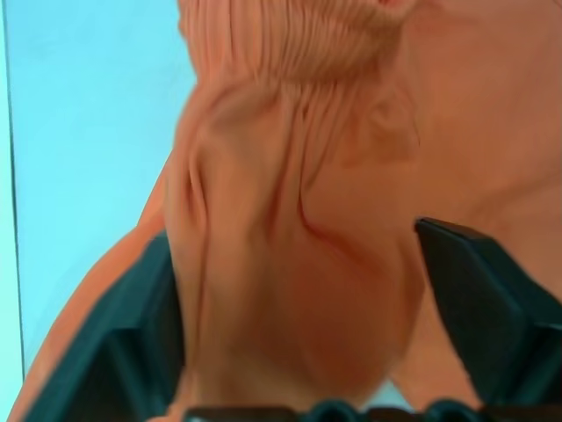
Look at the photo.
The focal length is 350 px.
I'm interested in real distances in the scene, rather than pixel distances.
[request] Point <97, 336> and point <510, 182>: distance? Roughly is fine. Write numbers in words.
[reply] Seven inches.
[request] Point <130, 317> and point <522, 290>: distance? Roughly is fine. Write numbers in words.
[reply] Three inches.
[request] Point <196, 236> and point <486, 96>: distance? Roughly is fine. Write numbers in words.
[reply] Seven inches.
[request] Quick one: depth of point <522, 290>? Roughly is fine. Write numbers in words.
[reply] Three inches.
